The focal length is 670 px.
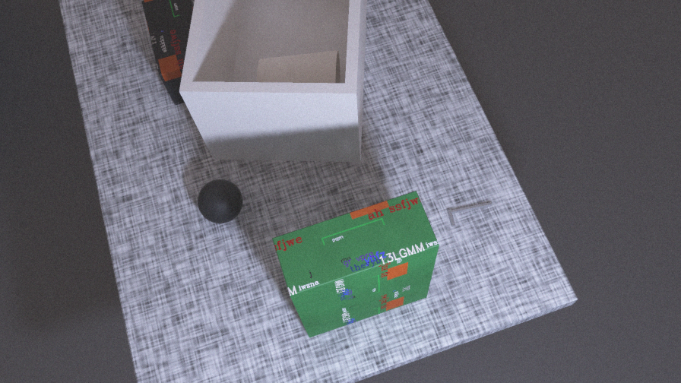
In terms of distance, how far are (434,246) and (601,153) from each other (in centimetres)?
107.3

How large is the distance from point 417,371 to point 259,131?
0.760m

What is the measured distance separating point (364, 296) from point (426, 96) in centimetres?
33.9

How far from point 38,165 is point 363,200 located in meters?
1.084

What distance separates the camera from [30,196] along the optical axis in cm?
160.5

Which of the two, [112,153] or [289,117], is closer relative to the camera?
[289,117]

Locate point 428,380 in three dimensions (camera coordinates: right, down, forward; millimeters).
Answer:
(181, 389, 1383)

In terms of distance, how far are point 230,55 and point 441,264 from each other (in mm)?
411

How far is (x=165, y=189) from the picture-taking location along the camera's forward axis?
0.897m

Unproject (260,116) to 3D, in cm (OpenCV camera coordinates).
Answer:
(-9.6, -8.9, 80.0)

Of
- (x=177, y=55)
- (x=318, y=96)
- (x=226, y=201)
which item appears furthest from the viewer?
(x=177, y=55)

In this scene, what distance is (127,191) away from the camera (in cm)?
89.9

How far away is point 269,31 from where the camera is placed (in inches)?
38.99

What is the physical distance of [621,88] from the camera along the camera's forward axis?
5.373ft

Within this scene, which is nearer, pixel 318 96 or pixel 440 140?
pixel 318 96

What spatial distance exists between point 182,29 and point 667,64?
1271mm

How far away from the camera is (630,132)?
158.8 centimetres

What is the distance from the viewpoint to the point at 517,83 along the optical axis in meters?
1.659

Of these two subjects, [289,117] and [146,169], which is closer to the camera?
[289,117]

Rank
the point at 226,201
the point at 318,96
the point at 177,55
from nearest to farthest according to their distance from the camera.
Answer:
the point at 318,96
the point at 226,201
the point at 177,55

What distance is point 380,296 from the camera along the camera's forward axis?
743 mm

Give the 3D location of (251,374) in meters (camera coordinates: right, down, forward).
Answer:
(-0.104, 0.216, 0.793)

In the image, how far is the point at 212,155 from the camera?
0.901 metres
